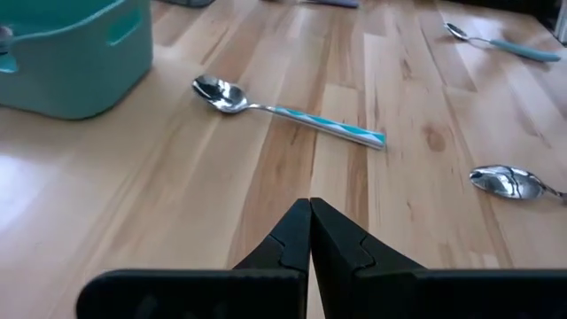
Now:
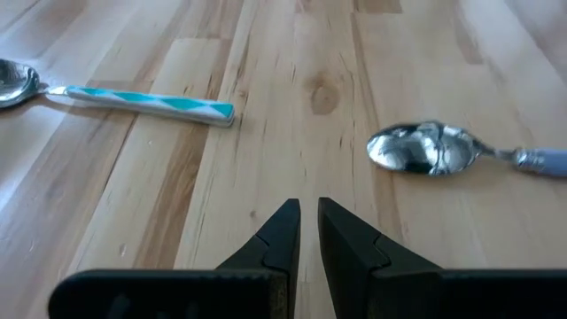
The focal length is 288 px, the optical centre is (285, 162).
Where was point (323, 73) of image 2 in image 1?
[432, 124]
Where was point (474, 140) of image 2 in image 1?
[540, 181]
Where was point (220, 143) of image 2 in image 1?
[376, 159]
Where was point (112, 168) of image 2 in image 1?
[312, 163]
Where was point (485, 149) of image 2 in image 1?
[549, 188]
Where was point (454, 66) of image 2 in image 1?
[517, 134]
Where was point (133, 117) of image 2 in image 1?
[315, 133]
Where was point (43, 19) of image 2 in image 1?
[229, 54]
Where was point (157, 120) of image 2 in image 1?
[331, 137]
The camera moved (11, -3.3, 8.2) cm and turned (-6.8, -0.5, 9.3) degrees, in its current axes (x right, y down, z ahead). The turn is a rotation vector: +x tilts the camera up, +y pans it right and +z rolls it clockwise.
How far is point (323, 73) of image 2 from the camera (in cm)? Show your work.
Same point in image 1: (432, 124)
Lens distortion: small
Corrected for the turn = (432, 124) rotated by (6.8, 0.5, -9.3) degrees = (428, 64)
Disparity in x = 428 - 323 = 105 px
Pixels from centre = 428 - 285 = 143 px
Depth = (focal length · move right - pixels from centre · move ahead) / disparity = (288 · 11 - 143 · 8.2) / 105 = (3168 - 1172.6) / 105 = 1995.4 / 105 = 19.0 cm
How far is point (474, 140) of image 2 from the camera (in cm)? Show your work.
Same point in image 1: (540, 181)
Lens distortion: small
Corrected for the turn = (540, 181) rotated by (6.8, 0.5, -9.3) degrees = (543, 105)
Disparity in x = 543 - 474 = 69 px
Pixels from centre = 543 - 285 = 258 px
Depth = (focal length · move right - pixels from centre · move ahead) / disparity = (288 · 11 - 258 · 8.2) / 69 = (3168 - 2115.6) / 69 = 1052.4 / 69 = 15.3 cm
